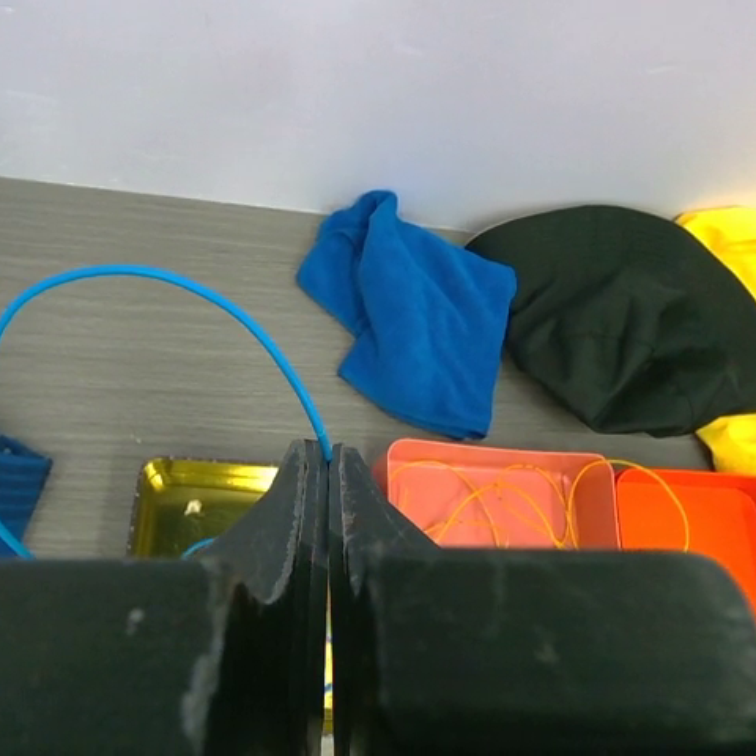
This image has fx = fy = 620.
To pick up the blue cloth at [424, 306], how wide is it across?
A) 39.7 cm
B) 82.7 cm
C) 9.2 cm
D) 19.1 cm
D
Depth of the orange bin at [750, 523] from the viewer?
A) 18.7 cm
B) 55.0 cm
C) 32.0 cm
B
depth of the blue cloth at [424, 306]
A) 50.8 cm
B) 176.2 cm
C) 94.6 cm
A
